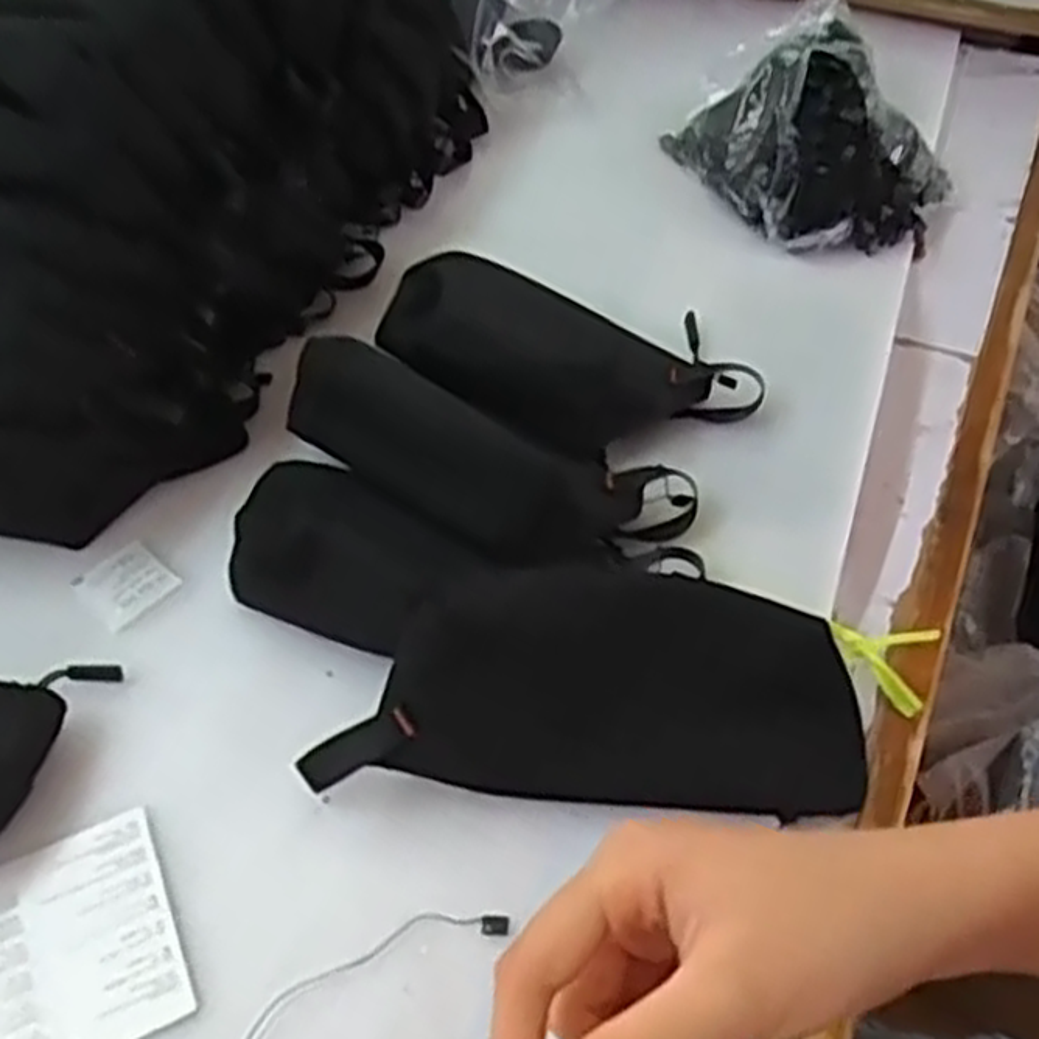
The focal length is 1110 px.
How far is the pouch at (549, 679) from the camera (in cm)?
45.0
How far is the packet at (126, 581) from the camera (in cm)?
53.5
